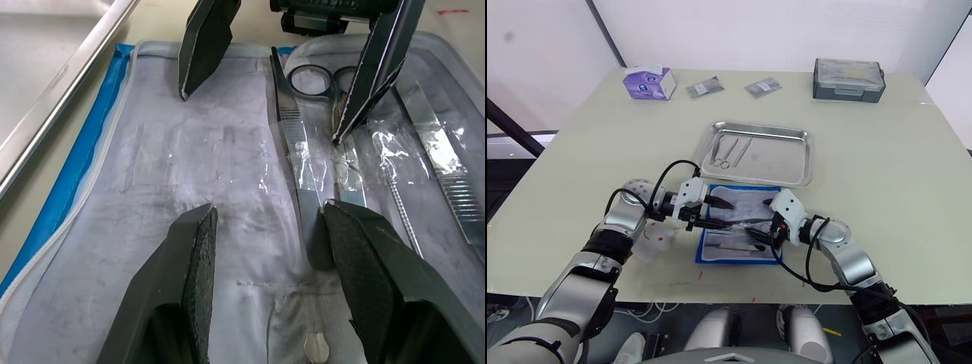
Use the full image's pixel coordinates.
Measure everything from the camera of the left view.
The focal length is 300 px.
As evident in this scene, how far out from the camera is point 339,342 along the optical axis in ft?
0.271

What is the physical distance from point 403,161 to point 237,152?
66 millimetres

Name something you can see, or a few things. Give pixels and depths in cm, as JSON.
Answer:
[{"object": "forceps", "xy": [296, 167], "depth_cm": 11.7}]

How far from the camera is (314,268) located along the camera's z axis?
95mm

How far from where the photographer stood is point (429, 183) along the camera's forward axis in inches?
4.36

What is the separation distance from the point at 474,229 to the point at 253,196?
0.077 meters

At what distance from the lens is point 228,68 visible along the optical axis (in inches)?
6.10

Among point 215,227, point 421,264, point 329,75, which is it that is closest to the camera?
point 421,264

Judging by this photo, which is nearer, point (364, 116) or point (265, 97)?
point (364, 116)

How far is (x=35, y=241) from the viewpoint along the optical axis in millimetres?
98

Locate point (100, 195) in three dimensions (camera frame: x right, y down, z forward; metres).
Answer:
(-0.052, 0.006, 0.109)

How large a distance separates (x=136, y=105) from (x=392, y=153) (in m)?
0.115

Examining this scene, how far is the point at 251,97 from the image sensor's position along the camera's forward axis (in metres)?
0.142

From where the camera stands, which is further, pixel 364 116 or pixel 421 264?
pixel 364 116

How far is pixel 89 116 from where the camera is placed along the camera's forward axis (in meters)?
0.136

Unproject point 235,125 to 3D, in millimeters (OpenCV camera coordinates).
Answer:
(-3, -24, 131)

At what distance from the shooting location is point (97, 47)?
14.9 centimetres

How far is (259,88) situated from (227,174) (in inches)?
2.12
